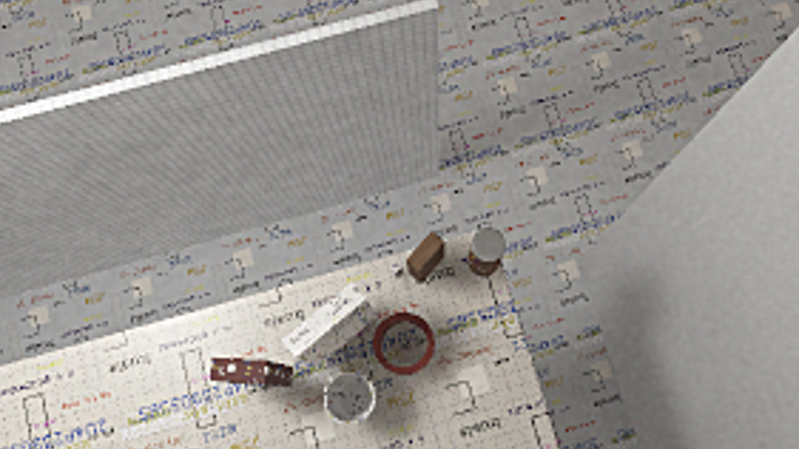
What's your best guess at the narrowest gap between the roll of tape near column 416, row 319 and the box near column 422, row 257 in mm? Roughly 58 millimetres.
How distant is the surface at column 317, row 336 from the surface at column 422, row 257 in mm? Roughly 207 millimetres.
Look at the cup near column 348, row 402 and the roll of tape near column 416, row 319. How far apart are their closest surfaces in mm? Roughly 32 millimetres.
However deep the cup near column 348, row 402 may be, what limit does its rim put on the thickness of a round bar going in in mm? Roughly 74 millimetres.
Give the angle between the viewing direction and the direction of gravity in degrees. Roughly 15 deg.
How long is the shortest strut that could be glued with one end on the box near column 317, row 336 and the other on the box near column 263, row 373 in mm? Roughly 33 millimetres.
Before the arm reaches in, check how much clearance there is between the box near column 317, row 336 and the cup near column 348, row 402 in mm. Roughly 42 millimetres.
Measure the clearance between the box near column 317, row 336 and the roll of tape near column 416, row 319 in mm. Roughly 18 millimetres.
